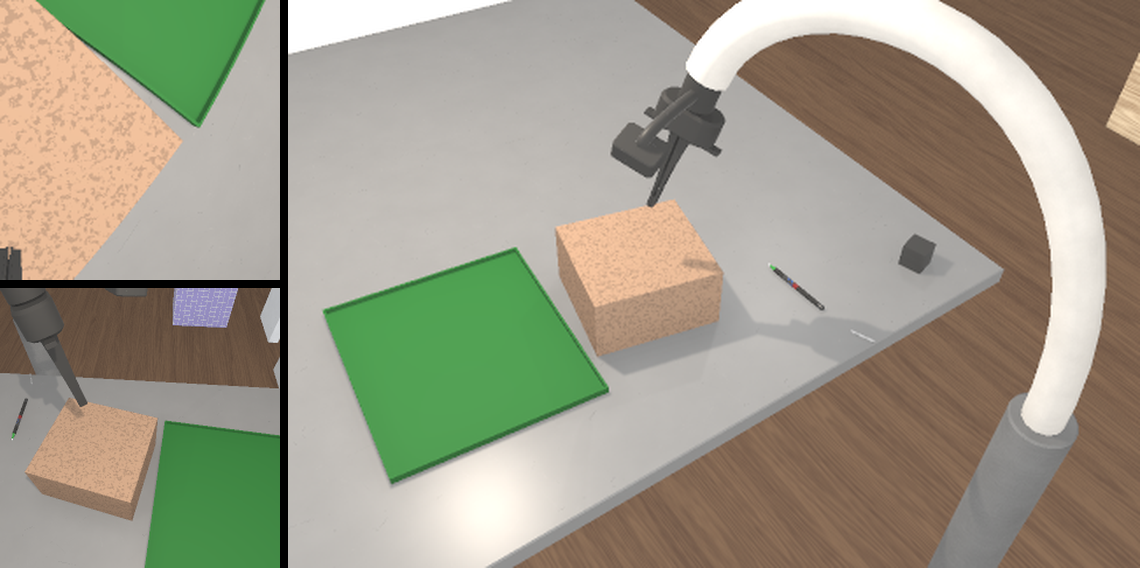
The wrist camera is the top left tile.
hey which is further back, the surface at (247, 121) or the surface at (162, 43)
The surface at (247, 121).
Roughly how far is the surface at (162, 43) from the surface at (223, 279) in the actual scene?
~31.7 centimeters.
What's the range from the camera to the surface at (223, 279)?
~50.5 centimeters.
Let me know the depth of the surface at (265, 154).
~48.0 centimeters.
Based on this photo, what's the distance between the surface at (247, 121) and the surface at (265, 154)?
~5.8 centimeters.
